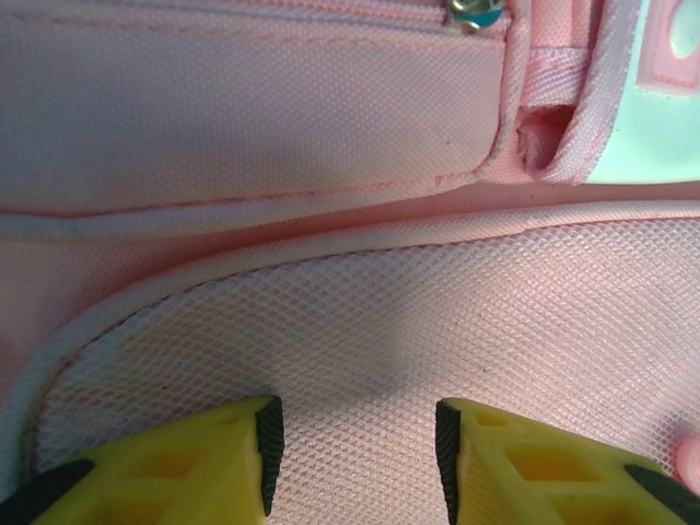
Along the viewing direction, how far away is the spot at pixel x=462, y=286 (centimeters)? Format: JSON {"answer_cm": 9.3}
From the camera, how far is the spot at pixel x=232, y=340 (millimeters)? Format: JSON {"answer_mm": 80}
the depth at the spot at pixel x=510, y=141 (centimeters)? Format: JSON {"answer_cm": 9.3}
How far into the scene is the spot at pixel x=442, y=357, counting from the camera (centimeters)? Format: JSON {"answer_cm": 9.5}
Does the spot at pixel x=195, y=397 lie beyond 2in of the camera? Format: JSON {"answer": true}
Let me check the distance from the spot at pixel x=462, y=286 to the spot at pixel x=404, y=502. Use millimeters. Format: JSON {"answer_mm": 52}
